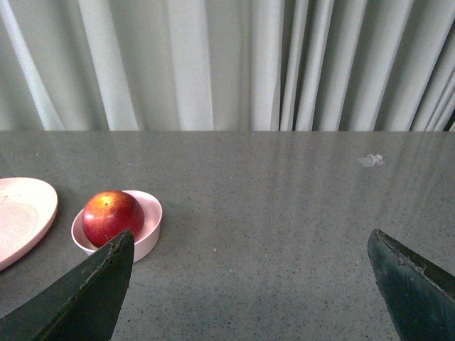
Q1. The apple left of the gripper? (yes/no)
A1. Yes.

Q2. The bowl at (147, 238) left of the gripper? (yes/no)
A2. Yes.

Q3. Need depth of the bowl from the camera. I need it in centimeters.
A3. 36.6 centimetres.

